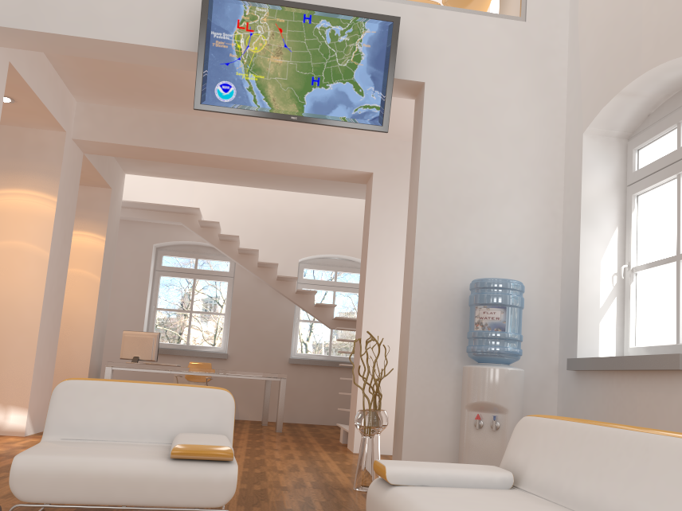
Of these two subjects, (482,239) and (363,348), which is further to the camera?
(363,348)

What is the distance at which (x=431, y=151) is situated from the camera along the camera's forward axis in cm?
524

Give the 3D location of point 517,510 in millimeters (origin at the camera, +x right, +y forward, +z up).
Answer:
(578, 2275, -837)

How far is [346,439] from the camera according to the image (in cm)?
818

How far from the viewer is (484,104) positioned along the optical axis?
5.35 metres

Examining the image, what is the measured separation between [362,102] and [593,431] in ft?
10.7

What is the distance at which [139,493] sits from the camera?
2955mm

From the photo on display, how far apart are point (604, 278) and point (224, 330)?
25.0 feet

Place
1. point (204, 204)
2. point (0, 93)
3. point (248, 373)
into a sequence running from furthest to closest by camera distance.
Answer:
1. point (204, 204)
2. point (248, 373)
3. point (0, 93)

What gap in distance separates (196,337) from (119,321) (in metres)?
2.32

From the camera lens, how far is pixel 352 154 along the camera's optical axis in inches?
304

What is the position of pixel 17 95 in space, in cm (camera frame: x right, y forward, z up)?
(-282, 631, 140)

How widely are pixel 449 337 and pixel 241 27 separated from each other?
263 cm

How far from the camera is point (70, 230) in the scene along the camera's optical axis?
765cm

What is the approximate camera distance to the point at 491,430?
14.9ft

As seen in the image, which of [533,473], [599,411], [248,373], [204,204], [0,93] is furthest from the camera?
[204,204]

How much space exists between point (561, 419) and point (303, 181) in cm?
733

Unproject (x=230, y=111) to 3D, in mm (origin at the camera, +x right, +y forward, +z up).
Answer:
(-775, 5035, 1016)

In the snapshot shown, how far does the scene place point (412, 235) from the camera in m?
5.24

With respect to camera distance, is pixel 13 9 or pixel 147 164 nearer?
pixel 13 9

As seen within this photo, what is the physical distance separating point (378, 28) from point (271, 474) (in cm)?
337

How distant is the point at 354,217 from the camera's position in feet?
38.4

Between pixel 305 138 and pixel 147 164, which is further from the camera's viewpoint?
pixel 147 164
